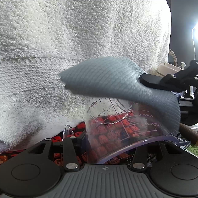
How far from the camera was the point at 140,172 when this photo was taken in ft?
0.158

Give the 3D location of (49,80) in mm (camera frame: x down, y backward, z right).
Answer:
(-27, -149, -71)

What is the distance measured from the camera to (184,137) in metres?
0.242

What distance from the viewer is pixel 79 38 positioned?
15.5 cm

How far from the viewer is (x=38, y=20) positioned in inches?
4.25

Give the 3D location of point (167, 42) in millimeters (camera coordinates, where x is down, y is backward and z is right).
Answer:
(-215, -324, 249)

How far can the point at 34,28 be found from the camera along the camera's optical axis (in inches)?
4.33

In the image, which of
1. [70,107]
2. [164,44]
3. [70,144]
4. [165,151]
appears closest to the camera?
[165,151]

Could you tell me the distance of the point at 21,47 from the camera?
10.7cm

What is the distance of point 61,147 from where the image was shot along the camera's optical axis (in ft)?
0.291

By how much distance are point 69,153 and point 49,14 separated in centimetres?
16.8

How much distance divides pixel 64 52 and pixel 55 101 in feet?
0.246

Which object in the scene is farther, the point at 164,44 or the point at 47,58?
the point at 164,44

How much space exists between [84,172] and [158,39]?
15.12 inches

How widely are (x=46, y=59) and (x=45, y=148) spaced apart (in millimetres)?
116

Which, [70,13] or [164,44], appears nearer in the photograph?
[70,13]

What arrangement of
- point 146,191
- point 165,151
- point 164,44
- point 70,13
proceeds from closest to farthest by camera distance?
point 146,191 < point 165,151 < point 70,13 < point 164,44

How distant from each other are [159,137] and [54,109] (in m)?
0.152

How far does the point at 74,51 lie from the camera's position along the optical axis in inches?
6.37

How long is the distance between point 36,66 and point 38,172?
129 mm

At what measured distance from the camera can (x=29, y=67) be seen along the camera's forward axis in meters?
0.124

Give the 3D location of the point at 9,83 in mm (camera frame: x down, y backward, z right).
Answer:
(-21, -106, -110)

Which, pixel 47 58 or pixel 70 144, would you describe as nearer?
pixel 70 144
